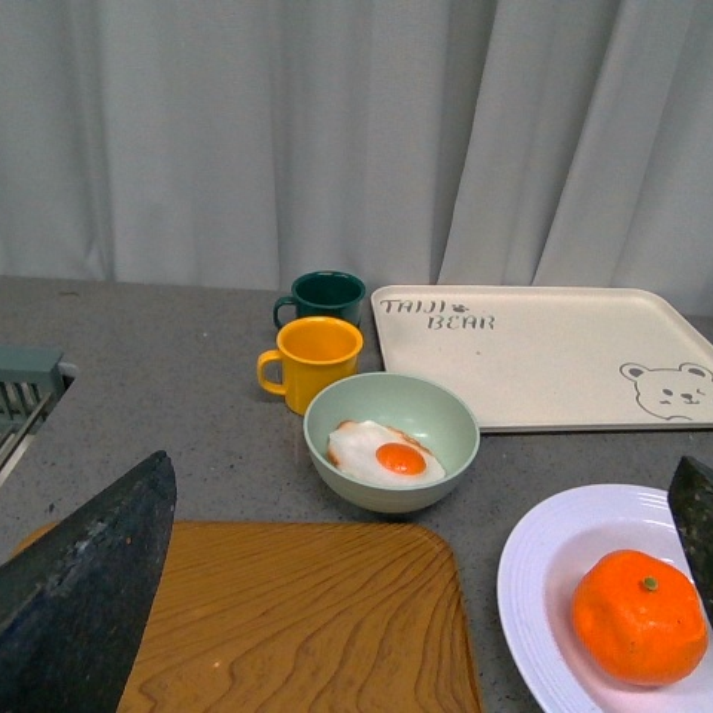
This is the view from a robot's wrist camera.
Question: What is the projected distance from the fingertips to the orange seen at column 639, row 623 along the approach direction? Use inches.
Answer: Approximately 5.3 in.

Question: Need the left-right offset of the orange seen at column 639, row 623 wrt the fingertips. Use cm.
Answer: Right: 14.5 cm.

